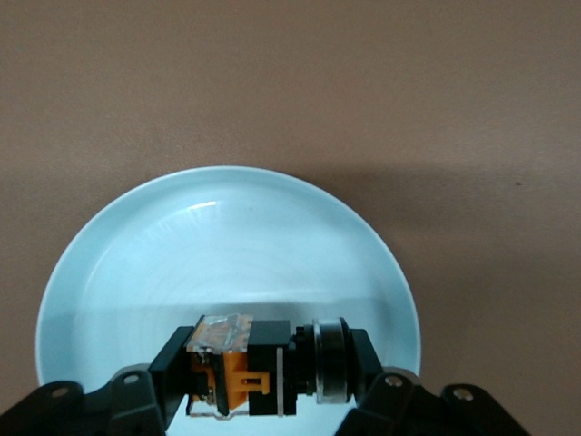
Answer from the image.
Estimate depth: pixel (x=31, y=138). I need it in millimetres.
173
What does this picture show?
A pale blue round plate lies on a plain brown surface, with black gripper parts and a small orange, black and silver object in front of it at the bottom of the view.
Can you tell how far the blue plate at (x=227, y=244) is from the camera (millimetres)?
175
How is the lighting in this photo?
It is rather dim, with soft shadows and a small bright reflection.
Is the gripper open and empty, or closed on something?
It looks closed on a small object held between its two fingers.
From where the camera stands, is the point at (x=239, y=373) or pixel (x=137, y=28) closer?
point at (x=239, y=373)
